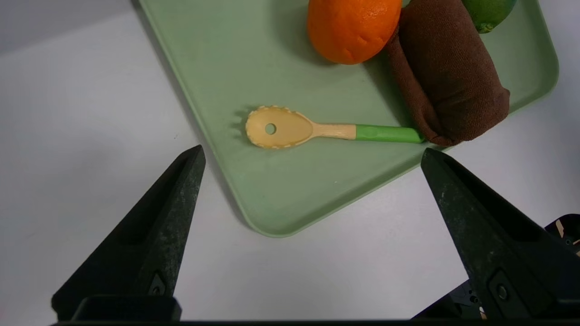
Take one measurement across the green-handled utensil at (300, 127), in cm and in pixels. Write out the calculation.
True span ≈ 15.0 cm
Endpoints: (245, 127), (404, 127)
Span in the image = 404 - 245 = 159 px
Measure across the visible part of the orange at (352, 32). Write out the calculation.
True span ≈ 6.6 cm
Endpoints: (308, 32), (393, 32)
Span in the image = 393 - 308 = 85 px
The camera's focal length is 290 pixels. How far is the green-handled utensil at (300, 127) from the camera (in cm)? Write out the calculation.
Depth = focal length * true span / span in the image = 290 * 15.0 / 159 = 27.4 cm
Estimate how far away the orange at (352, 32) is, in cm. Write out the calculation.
Depth = focal length * true span / span in the image = 290 * 6.6 / 85 = 22.5 cm
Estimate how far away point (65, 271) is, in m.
0.225
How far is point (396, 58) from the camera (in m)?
0.253
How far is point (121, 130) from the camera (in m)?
0.235
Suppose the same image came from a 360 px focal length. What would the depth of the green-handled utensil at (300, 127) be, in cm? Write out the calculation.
Depth = focal length * true span / span in the image = 360 * 15.0 / 159 = 34.0 cm
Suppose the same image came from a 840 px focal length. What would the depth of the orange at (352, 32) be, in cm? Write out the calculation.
Depth = focal length * true span / span in the image = 840 * 6.6 / 85 = 65.2 cm
